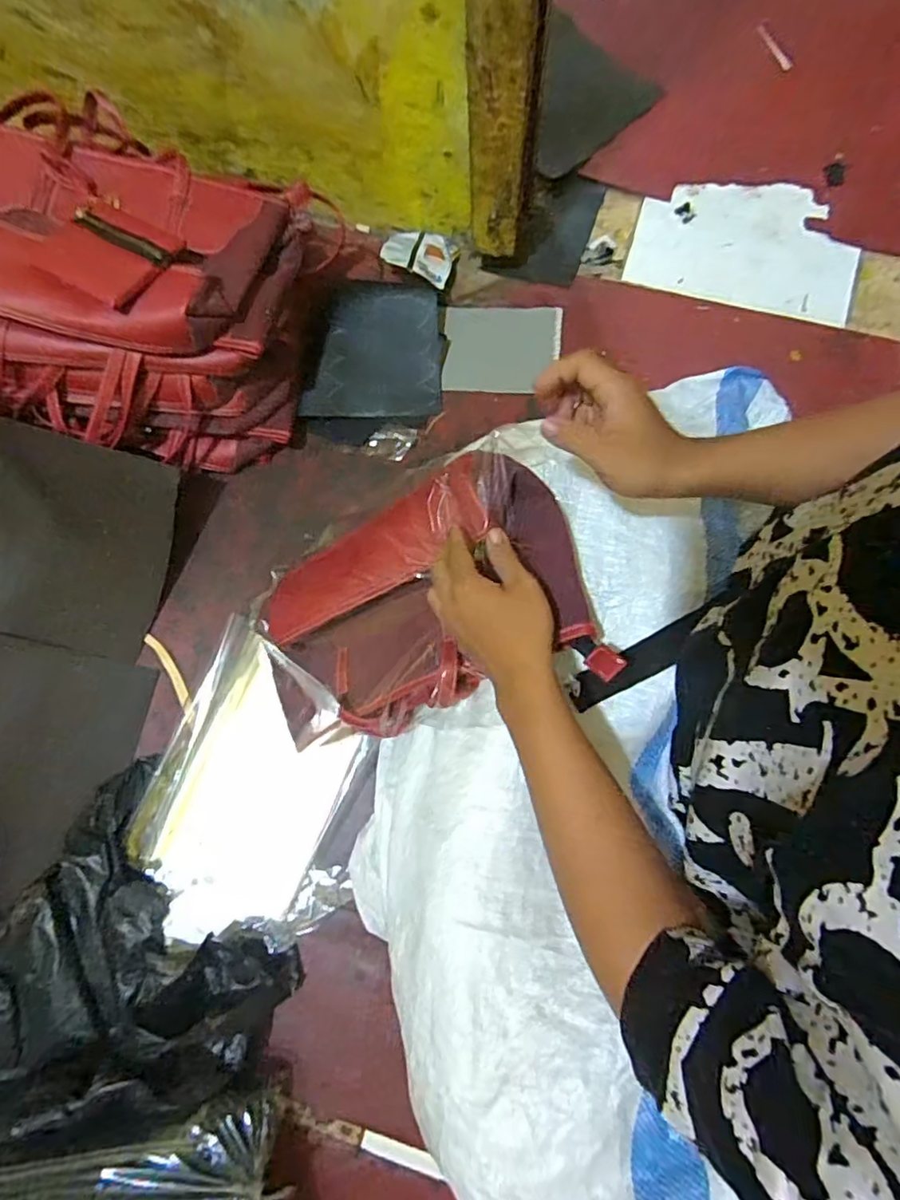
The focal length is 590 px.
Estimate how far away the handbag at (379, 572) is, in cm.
57.6
